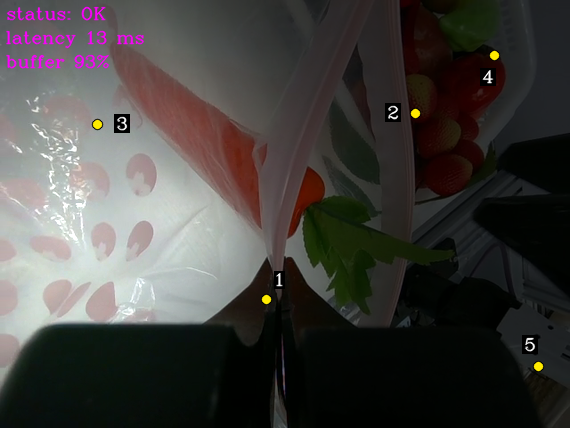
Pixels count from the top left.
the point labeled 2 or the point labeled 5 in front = The point labeled 2
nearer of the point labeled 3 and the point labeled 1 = The point labeled 1
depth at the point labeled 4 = 37.1 cm
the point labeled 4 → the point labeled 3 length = 40.1 cm
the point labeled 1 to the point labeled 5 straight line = 42.1 cm
